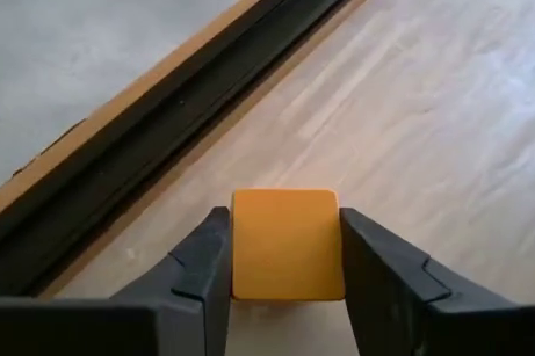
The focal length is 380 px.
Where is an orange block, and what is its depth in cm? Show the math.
Pixel: (286, 218)
Edge pixels: (288, 189), (288, 299)
Span in the image = 299 - 189 = 110 px
Actual span ~ 2.7 cm
Depth = focal length * actual span / span in the image = 380 * 2.7 / 110 = 9.3 cm
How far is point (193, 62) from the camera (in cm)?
14.3
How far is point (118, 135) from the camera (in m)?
0.130
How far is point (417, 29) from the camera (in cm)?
17.1
